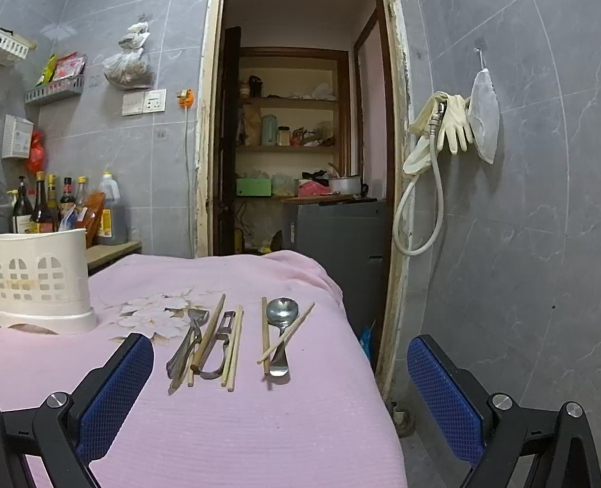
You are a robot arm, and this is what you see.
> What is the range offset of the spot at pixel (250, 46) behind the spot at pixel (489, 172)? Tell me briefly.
It's 126.6 cm farther away.
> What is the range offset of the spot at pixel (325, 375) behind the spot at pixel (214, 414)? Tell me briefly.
It's 6.3 cm farther away.
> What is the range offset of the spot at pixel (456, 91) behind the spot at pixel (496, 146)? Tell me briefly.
It's 15.5 cm farther away.
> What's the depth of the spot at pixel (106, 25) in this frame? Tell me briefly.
I'd estimate 80.5 cm.
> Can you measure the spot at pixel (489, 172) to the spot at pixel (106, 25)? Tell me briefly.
Approximately 149.5 cm.
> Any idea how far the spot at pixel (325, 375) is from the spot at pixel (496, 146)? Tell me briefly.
Roughly 75.5 cm in a straight line.
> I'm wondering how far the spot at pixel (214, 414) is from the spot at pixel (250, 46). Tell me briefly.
It comes to 246.1 cm.
